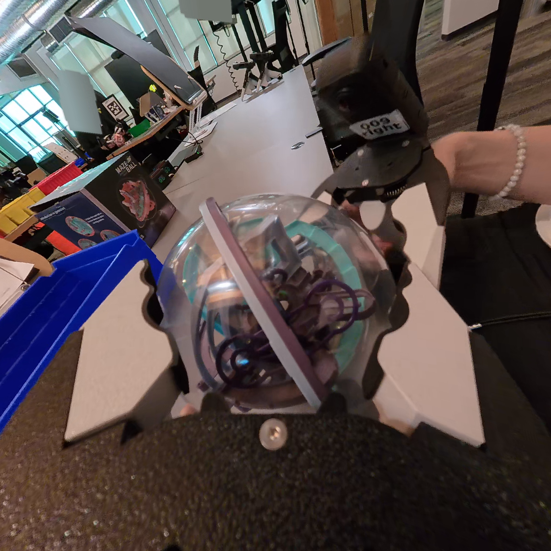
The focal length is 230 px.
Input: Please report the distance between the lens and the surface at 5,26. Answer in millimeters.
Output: 4247 mm
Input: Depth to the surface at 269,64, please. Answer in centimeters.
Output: 135.5 cm
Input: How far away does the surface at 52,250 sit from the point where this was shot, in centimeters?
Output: 196.9 cm
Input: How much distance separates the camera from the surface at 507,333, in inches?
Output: 8.8 in
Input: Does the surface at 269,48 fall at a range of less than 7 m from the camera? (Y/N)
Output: Y
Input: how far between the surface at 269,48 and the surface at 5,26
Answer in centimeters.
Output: 547.0 cm
